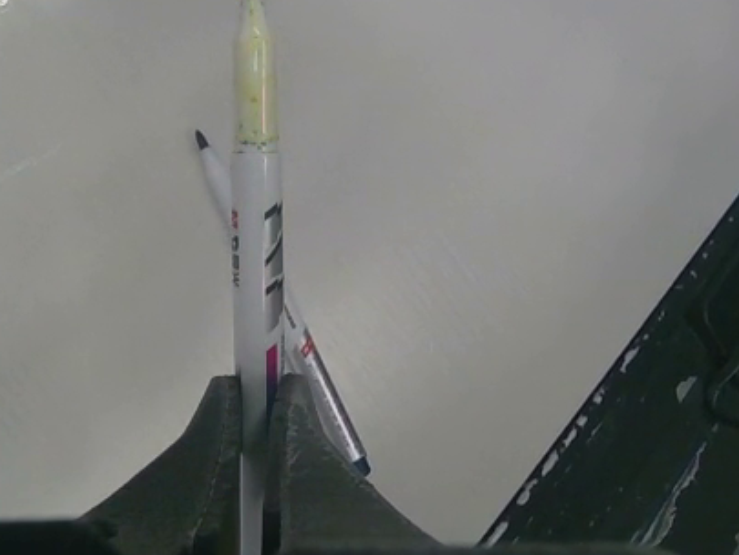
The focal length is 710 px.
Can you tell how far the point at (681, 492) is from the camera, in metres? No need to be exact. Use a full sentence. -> The camera sees the point at (681, 492) at a depth of 0.35 metres.
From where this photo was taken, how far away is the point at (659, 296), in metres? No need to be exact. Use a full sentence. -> The depth of the point at (659, 296) is 0.37 metres.
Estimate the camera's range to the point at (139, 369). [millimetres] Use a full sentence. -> The range from the camera to the point at (139, 369) is 223 millimetres.
